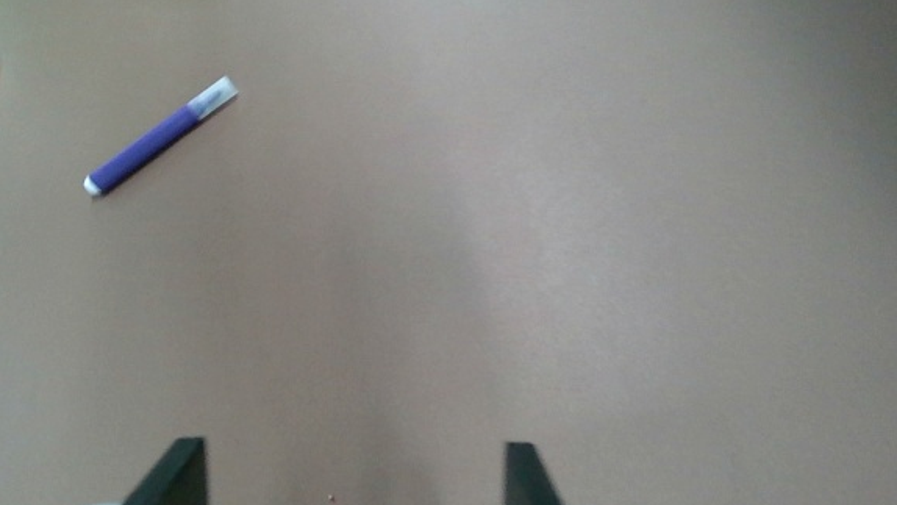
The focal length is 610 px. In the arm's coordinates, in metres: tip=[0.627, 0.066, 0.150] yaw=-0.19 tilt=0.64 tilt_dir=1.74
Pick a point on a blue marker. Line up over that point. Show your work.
Blue marker: pixel (107, 177)
Where the gripper would land: (457, 501)
Offset right in the image ≈ -0.244 m
Offset up in the image ≈ 0.227 m
Image right, in the arm's axes = (cos(yaw), sin(yaw)) = (cos(-0.19), sin(-0.19)) = (0.982, -0.189)
Image up, in the arm's axes = (-sin(yaw), cos(yaw)) = (0.189, 0.982)
Move = offset right × image right + offset up × image up = -0.244 × (0.982, -0.189) + 0.227 × (0.189, 0.982) = (-0.197, 0.269) m
New position = tip + move = (0.627, 0.066) + (-0.197, 0.269) = (0.430, 0.335) m
Distance to move = √((-0.197)² + 0.269²) = 0.333 m
Already lined up (within 0.02 m)? 0.333 ≥ 0.02, so no
